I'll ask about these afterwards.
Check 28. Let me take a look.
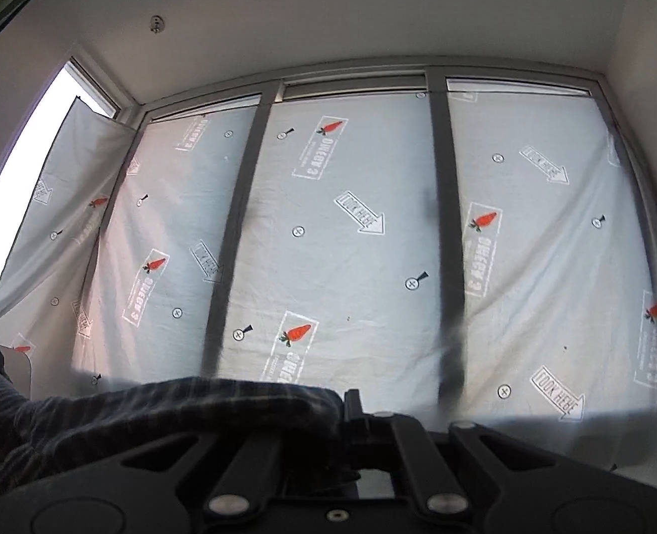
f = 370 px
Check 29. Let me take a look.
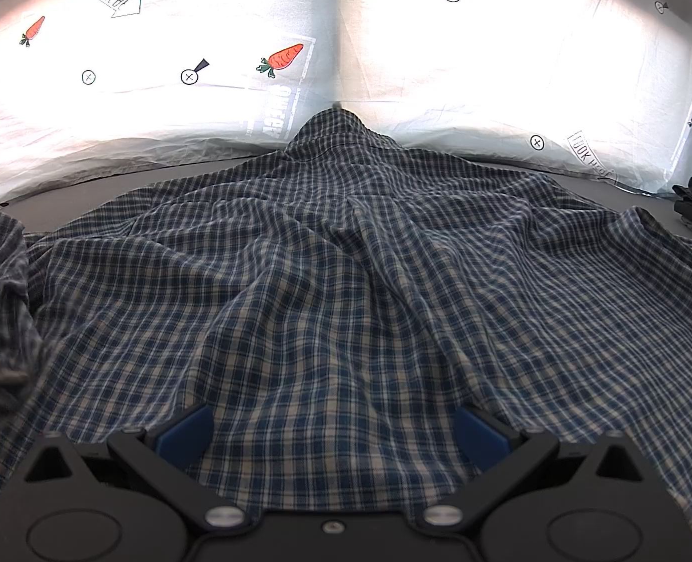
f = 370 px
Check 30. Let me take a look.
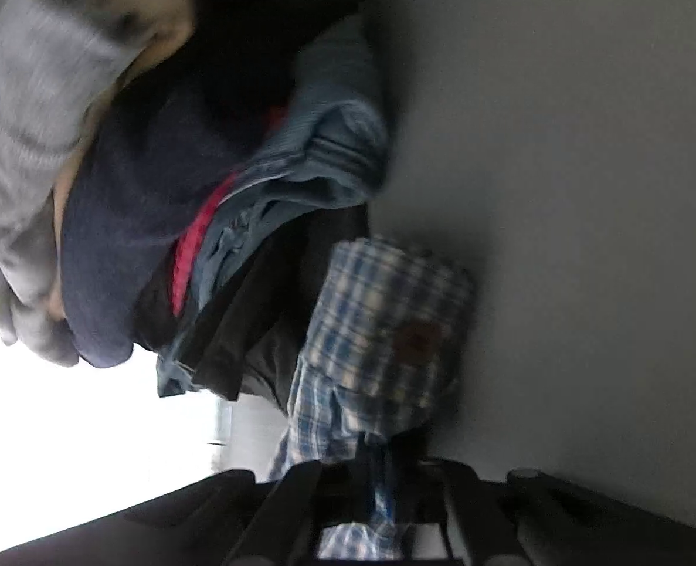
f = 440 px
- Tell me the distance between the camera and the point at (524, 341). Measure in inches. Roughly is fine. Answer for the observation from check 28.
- ~26 inches.
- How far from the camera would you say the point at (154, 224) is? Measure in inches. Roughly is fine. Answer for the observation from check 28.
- ~40 inches.
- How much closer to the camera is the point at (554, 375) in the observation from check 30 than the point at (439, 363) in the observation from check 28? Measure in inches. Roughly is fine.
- 24 inches.
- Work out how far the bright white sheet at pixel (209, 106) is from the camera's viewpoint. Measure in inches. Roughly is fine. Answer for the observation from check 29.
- ~20 inches.
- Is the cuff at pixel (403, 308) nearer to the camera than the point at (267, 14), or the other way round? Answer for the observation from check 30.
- The cuff at pixel (403, 308).
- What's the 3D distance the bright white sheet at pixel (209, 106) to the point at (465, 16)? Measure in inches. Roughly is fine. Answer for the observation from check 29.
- ~16 inches.
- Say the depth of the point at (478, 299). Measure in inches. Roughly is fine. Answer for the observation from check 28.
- ~28 inches.
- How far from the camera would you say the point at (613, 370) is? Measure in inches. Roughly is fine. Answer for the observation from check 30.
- ~3 inches.
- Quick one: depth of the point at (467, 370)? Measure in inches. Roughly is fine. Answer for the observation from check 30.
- ~5 inches.
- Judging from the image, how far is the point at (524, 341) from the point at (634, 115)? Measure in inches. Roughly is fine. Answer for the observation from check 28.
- ~31 inches.
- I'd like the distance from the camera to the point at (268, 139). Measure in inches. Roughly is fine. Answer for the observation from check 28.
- ~41 inches.
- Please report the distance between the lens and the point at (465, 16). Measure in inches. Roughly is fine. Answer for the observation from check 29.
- ~17 inches.
